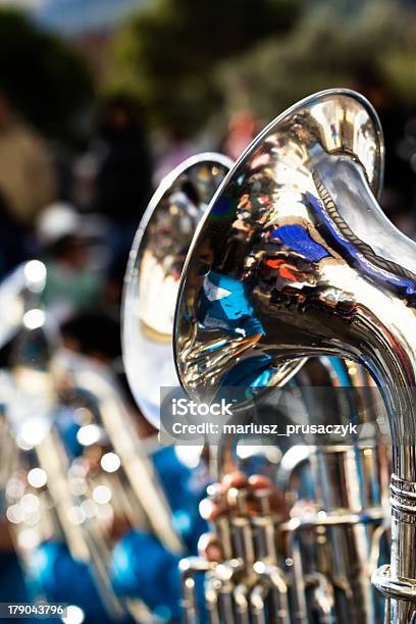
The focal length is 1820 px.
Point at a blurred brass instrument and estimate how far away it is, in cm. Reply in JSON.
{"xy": [162, 274], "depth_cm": 180.5}
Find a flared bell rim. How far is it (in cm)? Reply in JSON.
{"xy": [247, 155], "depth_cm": 141.6}
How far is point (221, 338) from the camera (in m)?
1.42
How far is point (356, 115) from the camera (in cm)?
147.4
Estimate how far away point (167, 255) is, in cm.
180.5
